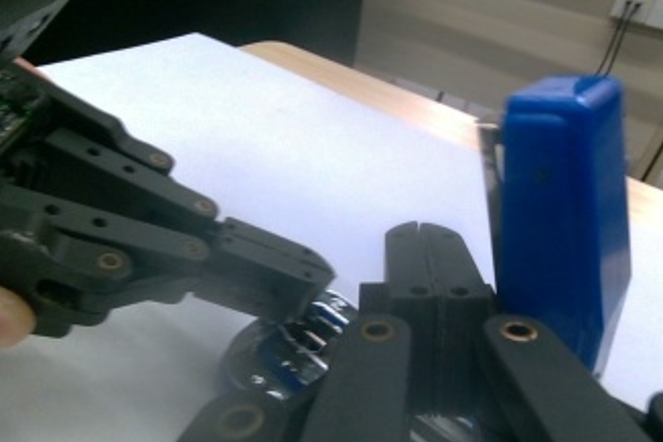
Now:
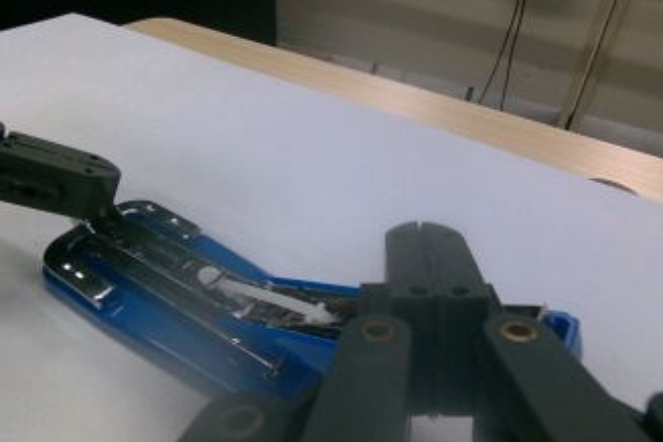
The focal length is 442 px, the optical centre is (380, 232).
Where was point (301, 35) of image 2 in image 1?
[375, 57]
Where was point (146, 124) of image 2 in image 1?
[290, 172]
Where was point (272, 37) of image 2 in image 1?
[351, 57]
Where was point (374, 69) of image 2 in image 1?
[440, 97]
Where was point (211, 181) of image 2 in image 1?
[374, 255]
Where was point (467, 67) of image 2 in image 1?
hidden
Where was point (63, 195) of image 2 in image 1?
[267, 295]
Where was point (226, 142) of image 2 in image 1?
[379, 205]
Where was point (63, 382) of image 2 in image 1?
out of view
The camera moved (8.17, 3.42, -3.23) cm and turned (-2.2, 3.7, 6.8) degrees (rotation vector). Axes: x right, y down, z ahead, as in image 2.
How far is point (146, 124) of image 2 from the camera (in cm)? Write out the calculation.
Match in image 1: (290, 172)
Lens distortion: small
With the camera's turn undone = (290, 172) rotated by (2.2, -3.7, -6.8) degrees = (252, 167)
Disparity in x = 252 - 146 = 106 px
Pixels from centre = 252 - 380 = -128 px
Depth = (focal length * move right - pixels from centre * move ahead) / disparity = (442 * 8.17 - (-128) * (-3.23)) / 106 = (3611.14 - 413.44) / 106 = 3197.7 / 106 = 30.2 cm
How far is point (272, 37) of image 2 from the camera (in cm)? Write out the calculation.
Match in image 1: (351, 57)
Lens distortion: small
With the camera's turn undone = (351, 57) rotated by (2.2, -3.7, -6.8) degrees = (299, 42)
Disparity in x = 299 - 272 = 27 px
Pixels from centre = 299 - 380 = -81 px
Depth = (focal length * move right - pixels from centre * move ahead) / disparity = (442 * 8.17 - (-81) * (-3.23)) / 27 = (3611.14 - 261.63) / 27 = 3349.51 / 27 = 124.1 cm
